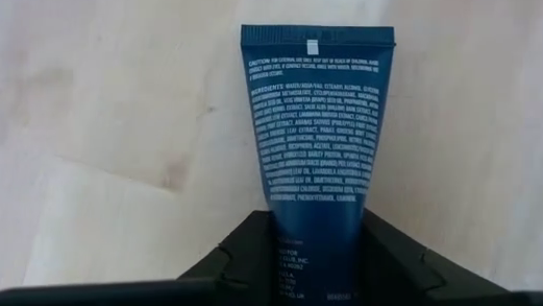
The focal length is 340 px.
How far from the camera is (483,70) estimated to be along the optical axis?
0.106 m

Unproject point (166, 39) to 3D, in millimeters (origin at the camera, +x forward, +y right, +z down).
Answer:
(113, -35, -37)

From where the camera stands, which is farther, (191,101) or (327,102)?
(191,101)

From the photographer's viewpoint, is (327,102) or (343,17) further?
(343,17)

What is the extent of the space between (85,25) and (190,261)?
0.086 m

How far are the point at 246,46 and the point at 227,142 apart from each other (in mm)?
32

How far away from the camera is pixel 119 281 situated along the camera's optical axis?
11.5 centimetres

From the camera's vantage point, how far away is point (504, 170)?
0.106 m

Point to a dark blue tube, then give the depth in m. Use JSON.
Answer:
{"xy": [318, 124], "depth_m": 0.088}

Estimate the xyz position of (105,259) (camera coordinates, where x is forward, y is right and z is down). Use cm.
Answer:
(11.5, -5.6, 3.6)

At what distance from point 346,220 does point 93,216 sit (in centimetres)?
8.5

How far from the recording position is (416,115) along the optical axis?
0.108 m

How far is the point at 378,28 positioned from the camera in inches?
3.65

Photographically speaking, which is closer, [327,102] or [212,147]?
[327,102]

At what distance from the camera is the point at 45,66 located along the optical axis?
116 mm

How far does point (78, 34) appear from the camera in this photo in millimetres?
115

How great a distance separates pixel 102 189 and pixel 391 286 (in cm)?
9.5

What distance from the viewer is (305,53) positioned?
9.1 centimetres
